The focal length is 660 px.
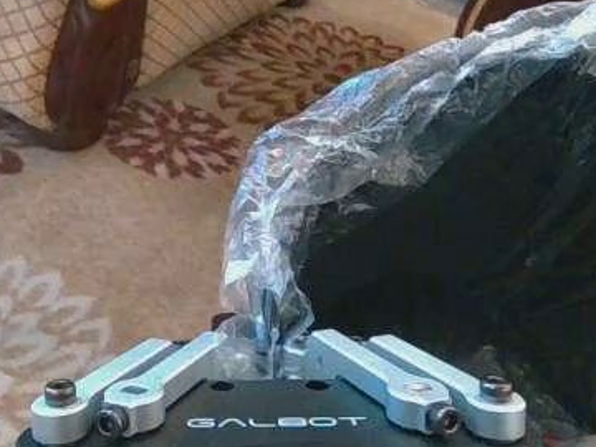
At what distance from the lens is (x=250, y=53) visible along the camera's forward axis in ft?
4.300

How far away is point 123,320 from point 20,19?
389 mm

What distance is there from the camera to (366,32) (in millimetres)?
1552

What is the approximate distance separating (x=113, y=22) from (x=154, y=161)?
22.4 centimetres

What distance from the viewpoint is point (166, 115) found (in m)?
1.061

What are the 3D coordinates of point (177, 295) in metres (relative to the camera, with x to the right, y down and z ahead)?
(-0.143, 0.085, 0.777)

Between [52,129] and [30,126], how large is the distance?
0.332ft

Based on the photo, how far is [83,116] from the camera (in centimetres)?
86.8

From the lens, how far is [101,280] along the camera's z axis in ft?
2.488

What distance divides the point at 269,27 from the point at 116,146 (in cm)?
60.7

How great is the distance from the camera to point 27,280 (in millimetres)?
726

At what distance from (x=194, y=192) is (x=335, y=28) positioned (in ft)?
2.487

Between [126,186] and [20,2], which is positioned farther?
[126,186]

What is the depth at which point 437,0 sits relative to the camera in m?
1.878

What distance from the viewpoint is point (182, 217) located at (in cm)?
88.2

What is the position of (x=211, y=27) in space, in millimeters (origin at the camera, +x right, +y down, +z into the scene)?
(-155, -353, 1151)

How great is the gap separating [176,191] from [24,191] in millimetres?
209

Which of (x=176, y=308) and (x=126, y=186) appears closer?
(x=176, y=308)

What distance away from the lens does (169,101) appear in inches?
43.06

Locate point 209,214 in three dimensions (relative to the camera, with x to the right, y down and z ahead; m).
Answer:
(-0.123, -0.013, 0.903)
